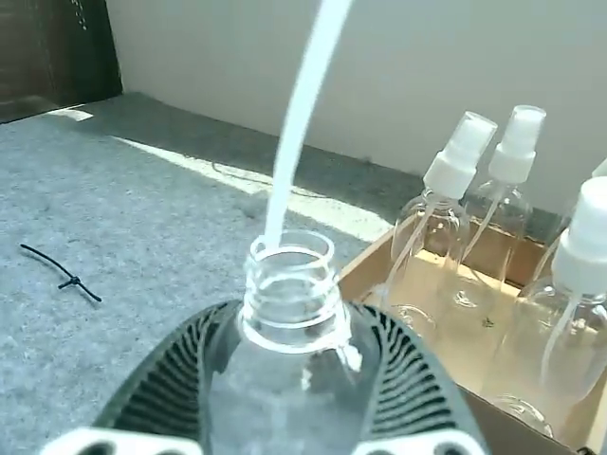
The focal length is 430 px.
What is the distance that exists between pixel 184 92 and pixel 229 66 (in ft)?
0.36

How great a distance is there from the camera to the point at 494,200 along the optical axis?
10.41 inches

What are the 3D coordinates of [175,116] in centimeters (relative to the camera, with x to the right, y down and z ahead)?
(-20.3, -16.4, 62.9)

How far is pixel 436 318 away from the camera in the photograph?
0.29 meters

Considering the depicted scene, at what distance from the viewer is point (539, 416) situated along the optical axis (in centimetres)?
19.9

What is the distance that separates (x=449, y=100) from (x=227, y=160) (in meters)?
0.26

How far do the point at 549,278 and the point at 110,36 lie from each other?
71.1 cm

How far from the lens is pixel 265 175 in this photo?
476 millimetres

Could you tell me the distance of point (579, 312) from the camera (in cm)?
16.8

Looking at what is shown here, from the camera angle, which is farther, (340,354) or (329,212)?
(329,212)

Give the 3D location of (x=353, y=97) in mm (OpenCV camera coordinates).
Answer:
(45, -151, 491)

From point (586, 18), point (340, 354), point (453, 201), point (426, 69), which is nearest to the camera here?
point (340, 354)

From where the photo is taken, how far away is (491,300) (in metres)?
0.32

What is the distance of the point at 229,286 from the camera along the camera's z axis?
31.9 centimetres

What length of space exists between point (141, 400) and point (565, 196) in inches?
17.20

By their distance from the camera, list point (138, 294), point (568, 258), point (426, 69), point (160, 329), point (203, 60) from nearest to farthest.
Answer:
1. point (568, 258)
2. point (160, 329)
3. point (138, 294)
4. point (426, 69)
5. point (203, 60)

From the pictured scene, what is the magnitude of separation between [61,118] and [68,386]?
0.49 m

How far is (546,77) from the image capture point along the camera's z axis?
1.242 ft

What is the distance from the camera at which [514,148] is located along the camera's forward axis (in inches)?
9.53

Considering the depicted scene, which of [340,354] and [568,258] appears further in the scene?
[568,258]

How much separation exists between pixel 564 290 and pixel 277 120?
457mm

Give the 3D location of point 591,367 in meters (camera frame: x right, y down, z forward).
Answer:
(0.114, 0.057, 0.176)
